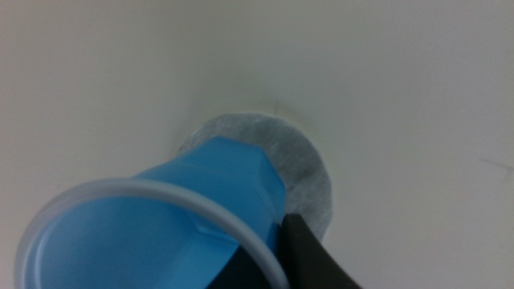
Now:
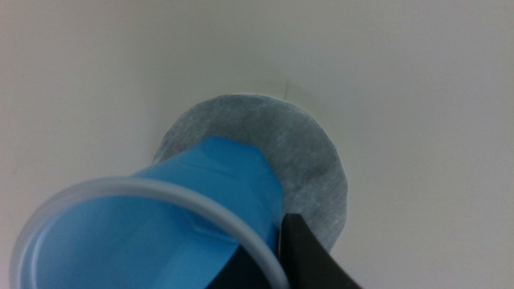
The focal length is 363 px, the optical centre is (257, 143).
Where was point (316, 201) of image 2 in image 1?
[305, 199]
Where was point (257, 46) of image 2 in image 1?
[249, 72]
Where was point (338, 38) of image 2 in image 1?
[316, 61]
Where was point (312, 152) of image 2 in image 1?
[300, 158]
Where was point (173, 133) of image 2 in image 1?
[184, 148]
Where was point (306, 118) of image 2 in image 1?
[293, 129]
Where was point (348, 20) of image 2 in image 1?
[323, 46]
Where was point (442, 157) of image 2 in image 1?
[410, 155]
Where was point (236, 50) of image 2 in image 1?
[233, 76]
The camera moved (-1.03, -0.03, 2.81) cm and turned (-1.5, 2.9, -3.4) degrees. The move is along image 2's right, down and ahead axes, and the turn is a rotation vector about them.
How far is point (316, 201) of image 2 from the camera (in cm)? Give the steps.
Match in image 1: (305, 199)
Lens distortion: small
Corrected for the turn = (305, 199) rotated by (1.5, -2.9, 3.4) degrees = (283, 191)
Parallax in x = 283 - 316 = -33 px
Pixels from centre = 283 - 257 = 26 px
Depth = (focal length * move right - pixels from centre * move ahead) / parallax = (363 * (-1.03) - 26 * 2.81) / (-33) = (-373.89 - 73.06) / (-33) = -446.95 / (-33) = 13.5 cm
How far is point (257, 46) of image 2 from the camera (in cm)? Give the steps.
Match in image 1: (249, 72)
Lens distortion: small
Corrected for the turn = (249, 72) rotated by (1.5, -2.9, 3.4) degrees = (235, 61)
Parallax in x = 235 - 257 = -22 px
Pixels from centre = 235 - 257 = -22 px
Depth = (focal length * move right - pixels from centre * move ahead) / parallax = (363 * (-1.03) - (-22) * 2.81) / (-22) = (-373.89 - (-61.82)) / (-22) = -312.07 / (-22) = 14.2 cm
